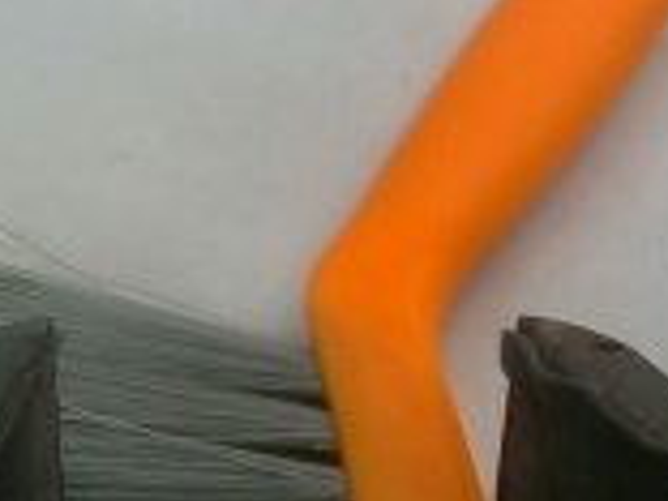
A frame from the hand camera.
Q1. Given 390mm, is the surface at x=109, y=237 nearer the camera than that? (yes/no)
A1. Yes.

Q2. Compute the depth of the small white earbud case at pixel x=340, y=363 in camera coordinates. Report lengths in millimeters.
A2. This image doesn't seem to have a small white earbud case in it.

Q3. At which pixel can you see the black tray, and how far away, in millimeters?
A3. The camera can't see the black tray from here.

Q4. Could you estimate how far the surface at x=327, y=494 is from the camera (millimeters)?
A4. About 118mm.

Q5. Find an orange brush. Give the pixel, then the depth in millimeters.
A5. x=408, y=426, 117mm

